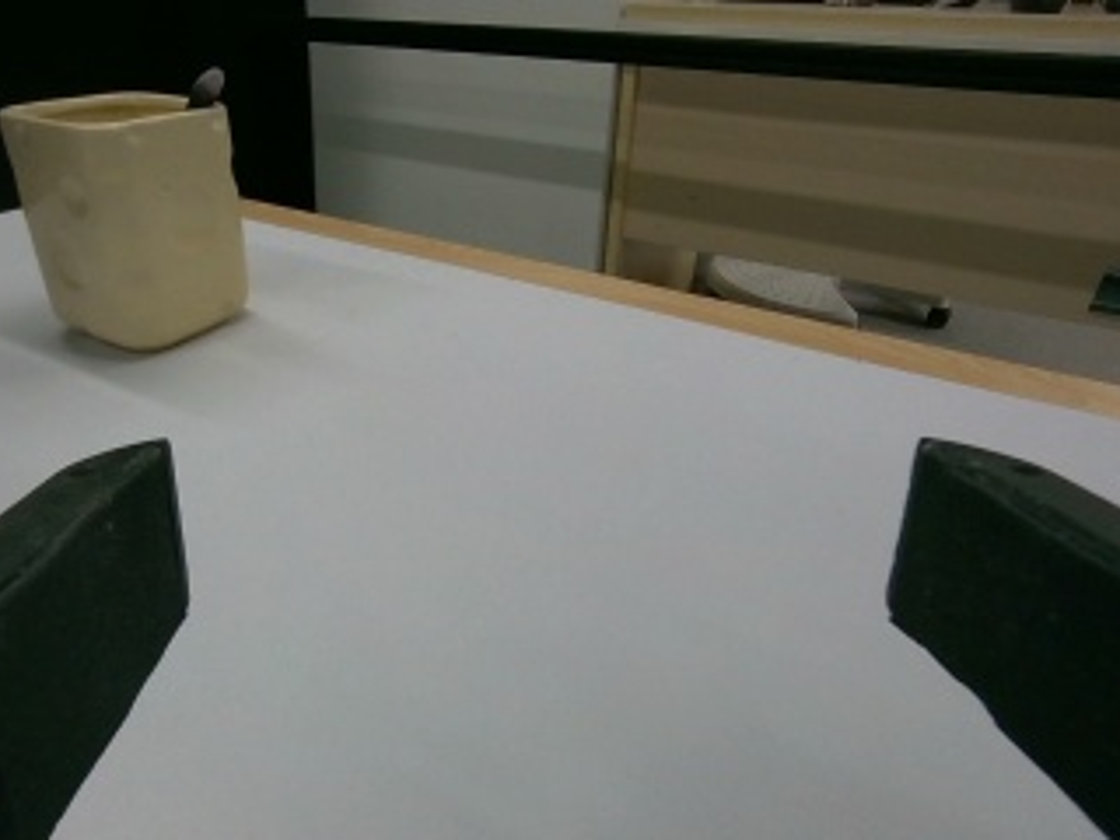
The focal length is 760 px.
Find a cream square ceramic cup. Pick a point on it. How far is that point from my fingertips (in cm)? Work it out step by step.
Where the fingertips would meet: at (531, 463), depth ≈ 11.2 cm
Cream square ceramic cup: at (120, 159), depth ≈ 32.6 cm
Forward = object depth - fingertip depth = 32.6 - 11.2 = 21.4 cm
Right of the fingertips ≈ -15.9 cm
Down from the fingertips ≈ -11.8 cm
Straight-line distance = √(forward² + right² + down²) = √(21.4² + (-15.9)² + (-11.8)²) = 29.2 cm
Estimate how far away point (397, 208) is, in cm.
174.5
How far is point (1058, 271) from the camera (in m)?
1.18
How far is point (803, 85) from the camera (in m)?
1.26
